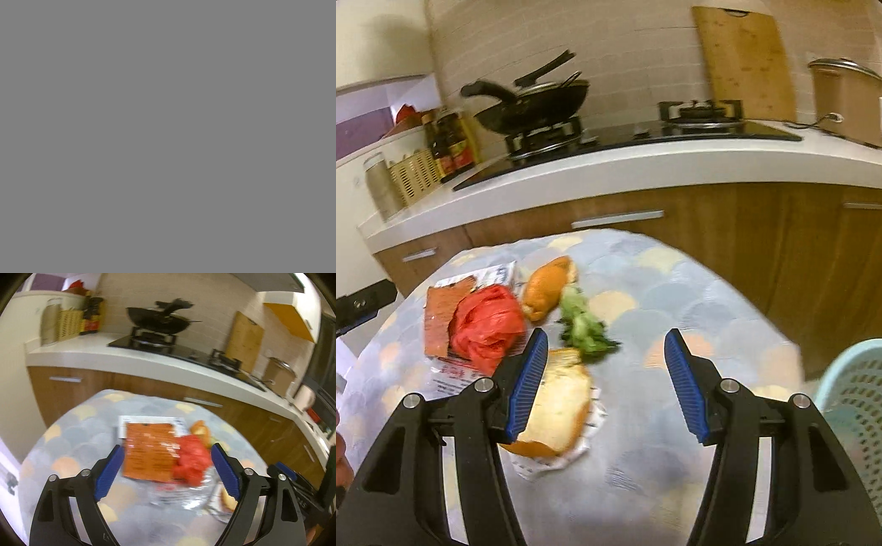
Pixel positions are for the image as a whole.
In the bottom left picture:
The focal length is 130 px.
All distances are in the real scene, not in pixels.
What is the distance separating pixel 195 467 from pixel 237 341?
3.151ft

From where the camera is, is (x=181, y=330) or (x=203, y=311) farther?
(x=203, y=311)

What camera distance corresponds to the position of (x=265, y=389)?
2.029 ft

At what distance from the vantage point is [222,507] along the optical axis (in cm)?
16.1

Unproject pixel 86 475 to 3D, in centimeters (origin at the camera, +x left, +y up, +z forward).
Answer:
(5.2, -4.1, 6.4)

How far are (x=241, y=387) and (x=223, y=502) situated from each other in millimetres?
361

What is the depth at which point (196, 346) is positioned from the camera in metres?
0.825

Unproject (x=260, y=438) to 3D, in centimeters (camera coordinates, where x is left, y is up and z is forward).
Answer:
(-56.0, -15.8, 62.9)

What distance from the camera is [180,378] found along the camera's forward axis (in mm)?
353

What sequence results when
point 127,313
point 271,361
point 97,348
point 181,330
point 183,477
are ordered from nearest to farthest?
point 183,477 < point 97,348 < point 127,313 < point 181,330 < point 271,361

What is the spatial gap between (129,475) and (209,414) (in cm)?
29.3

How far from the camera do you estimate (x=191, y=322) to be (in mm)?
445

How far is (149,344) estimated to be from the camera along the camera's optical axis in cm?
47.4

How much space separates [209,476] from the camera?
0.734ft

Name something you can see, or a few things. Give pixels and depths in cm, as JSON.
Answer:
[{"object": "orange packet", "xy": [150, 451], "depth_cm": 18.3}, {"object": "red plastic bag", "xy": [192, 462], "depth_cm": 18.6}]

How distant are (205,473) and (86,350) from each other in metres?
0.437

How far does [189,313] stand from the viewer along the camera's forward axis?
0.676 meters

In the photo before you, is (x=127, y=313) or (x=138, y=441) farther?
(x=127, y=313)
